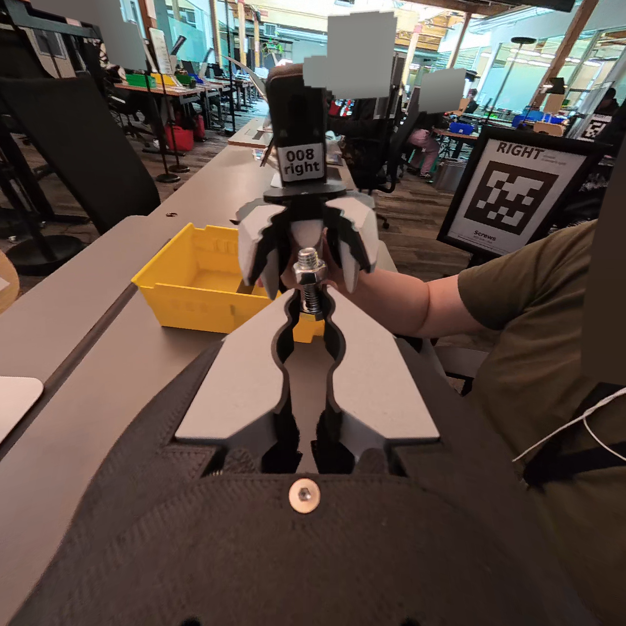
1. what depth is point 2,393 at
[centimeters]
33.8
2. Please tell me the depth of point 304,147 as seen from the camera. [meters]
0.224
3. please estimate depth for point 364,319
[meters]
0.106
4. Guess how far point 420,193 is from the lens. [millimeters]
3692
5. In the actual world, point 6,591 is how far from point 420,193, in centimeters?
433.7
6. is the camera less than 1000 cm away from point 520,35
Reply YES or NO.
YES
